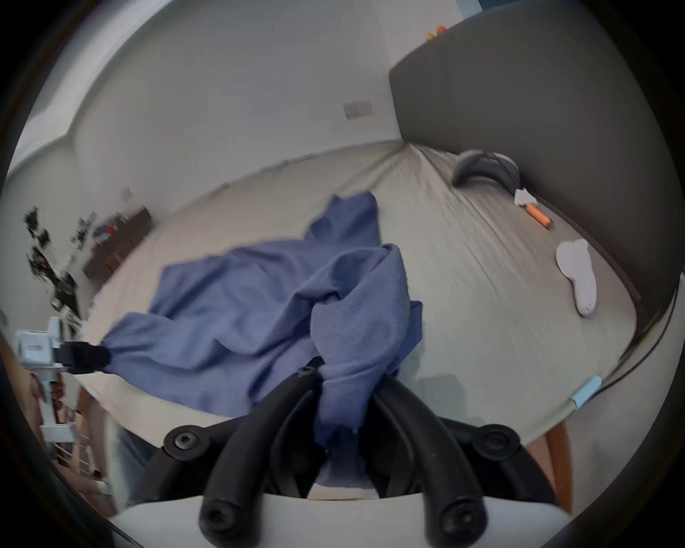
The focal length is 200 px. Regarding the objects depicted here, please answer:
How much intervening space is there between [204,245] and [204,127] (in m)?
1.199

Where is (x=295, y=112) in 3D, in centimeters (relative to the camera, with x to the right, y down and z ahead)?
(-28.8, -99.7, 97.0)

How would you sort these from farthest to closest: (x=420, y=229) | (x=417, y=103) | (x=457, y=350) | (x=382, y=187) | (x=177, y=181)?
(x=177, y=181) > (x=417, y=103) > (x=382, y=187) > (x=420, y=229) > (x=457, y=350)

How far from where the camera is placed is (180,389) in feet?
0.490

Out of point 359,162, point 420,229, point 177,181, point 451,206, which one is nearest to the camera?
point 420,229

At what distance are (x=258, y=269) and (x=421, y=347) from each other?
21.9 cm

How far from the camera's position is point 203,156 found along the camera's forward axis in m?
1.003

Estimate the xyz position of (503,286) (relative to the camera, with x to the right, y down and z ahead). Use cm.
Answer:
(18.1, 1.4, 18.1)

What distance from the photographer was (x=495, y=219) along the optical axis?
26.1cm

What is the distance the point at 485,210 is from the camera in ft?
0.926

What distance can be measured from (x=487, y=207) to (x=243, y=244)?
0.455 meters

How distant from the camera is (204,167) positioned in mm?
1044

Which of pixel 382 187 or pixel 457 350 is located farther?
pixel 382 187

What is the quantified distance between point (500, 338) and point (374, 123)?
4.530 ft

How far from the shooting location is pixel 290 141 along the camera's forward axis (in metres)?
1.068

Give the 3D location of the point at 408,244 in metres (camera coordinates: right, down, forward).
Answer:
(0.088, -0.040, 0.258)

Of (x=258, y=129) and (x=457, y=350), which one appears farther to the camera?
(x=258, y=129)

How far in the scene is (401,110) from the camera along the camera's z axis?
907 millimetres

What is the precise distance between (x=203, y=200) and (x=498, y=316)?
1060 millimetres

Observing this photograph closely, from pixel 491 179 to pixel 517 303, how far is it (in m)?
0.368

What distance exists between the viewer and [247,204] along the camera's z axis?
1.692 feet

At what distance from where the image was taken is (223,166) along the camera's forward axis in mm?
1073

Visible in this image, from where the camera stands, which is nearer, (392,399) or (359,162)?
(392,399)
